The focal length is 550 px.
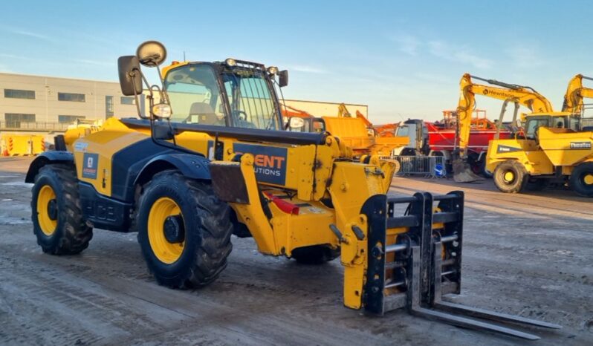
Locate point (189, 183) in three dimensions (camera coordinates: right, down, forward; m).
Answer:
(-1.00, 0.09, 5.11)

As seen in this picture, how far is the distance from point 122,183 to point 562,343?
4512mm

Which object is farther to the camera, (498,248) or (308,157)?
(498,248)

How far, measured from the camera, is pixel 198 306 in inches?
188

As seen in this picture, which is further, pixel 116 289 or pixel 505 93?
pixel 505 93

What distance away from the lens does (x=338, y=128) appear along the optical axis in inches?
813

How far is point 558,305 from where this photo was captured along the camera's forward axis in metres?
4.96

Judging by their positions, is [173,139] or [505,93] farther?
[505,93]

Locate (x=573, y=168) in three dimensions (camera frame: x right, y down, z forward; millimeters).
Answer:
(8107, -141, 15984)

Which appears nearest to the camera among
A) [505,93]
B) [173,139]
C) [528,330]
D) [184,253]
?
[528,330]

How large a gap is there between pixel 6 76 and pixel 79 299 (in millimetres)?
58583

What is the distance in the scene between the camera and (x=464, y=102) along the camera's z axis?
814 inches

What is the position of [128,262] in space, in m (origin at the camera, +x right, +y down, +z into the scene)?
(-2.04, 1.09, 6.63)

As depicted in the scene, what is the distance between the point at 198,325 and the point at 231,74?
9.96 feet

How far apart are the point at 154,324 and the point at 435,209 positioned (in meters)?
2.64

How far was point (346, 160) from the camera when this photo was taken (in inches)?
204

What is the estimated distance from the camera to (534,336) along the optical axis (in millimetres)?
3982

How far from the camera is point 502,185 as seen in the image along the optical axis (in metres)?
17.4

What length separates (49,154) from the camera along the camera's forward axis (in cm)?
718

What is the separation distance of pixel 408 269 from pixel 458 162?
707 inches

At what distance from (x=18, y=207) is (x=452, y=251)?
10354mm

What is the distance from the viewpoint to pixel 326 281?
5.74 metres

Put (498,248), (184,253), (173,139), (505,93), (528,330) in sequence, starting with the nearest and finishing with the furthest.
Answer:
1. (528,330)
2. (184,253)
3. (173,139)
4. (498,248)
5. (505,93)
